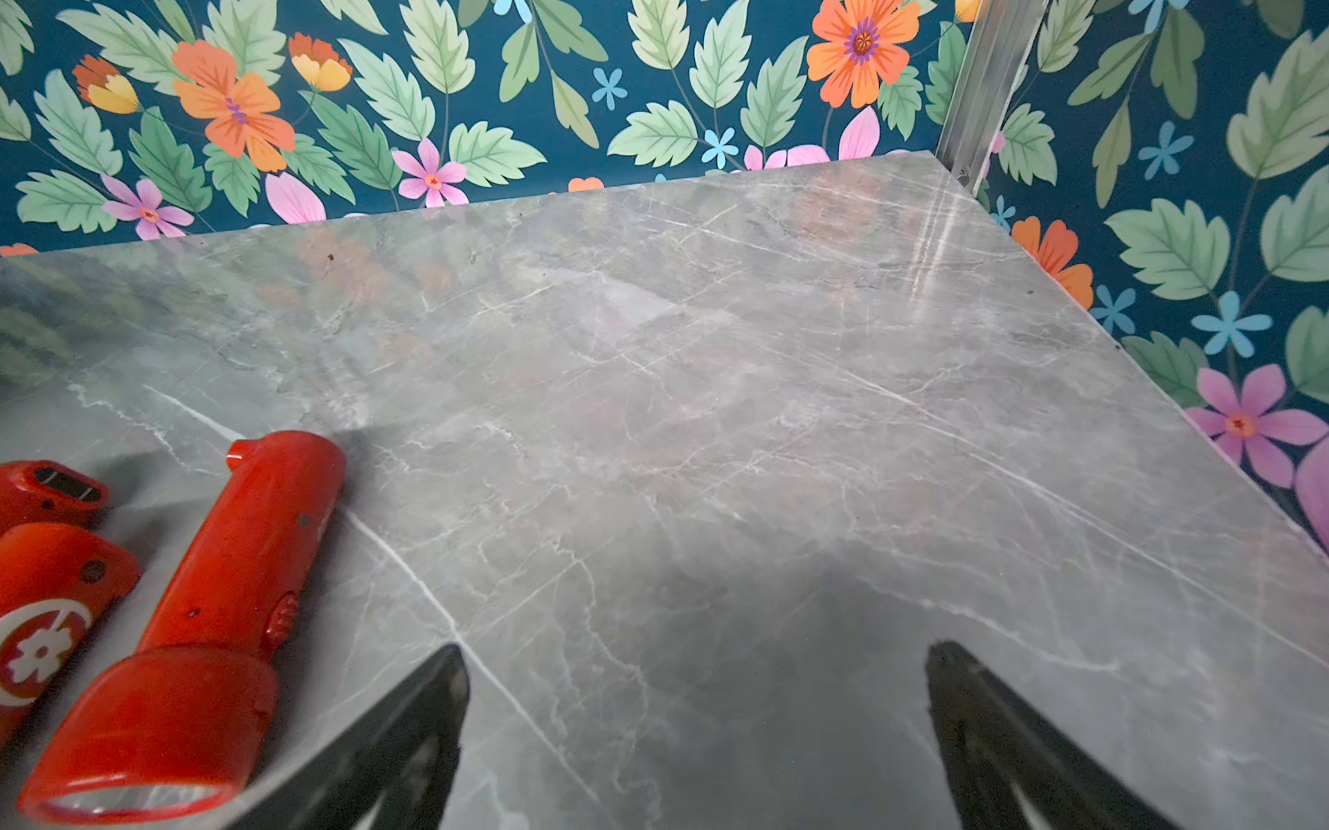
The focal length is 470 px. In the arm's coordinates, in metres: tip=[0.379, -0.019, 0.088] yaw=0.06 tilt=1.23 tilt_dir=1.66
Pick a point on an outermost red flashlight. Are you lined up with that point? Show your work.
Outermost red flashlight: pixel (154, 748)
Where the gripper would land if it went straight down: (706, 750)
Gap right in the picture ≈ -0.150 m
Gap up in the picture ≈ -0.005 m
Picture right, in the arm's axes = (cos(yaw), sin(yaw)) = (cos(0.06), sin(0.06)) = (0.998, 0.060)
Picture up, in the arm's axes = (-sin(yaw), cos(yaw)) = (-0.060, 0.998)
Move = gap right * picture right + gap up * picture up = -0.150 * (0.998, 0.060) + (-0.005) * (-0.060, 0.998) = (-0.149, -0.014) m
Target = tip + move = (0.379, -0.019) + (-0.149, -0.014) = (0.230, -0.033) m
Length of the move = sqrt((-0.149)^2 + (-0.014)^2) = 0.150 m
Lined up (within 0.02 m)? 0.150 >= 0.02, so no
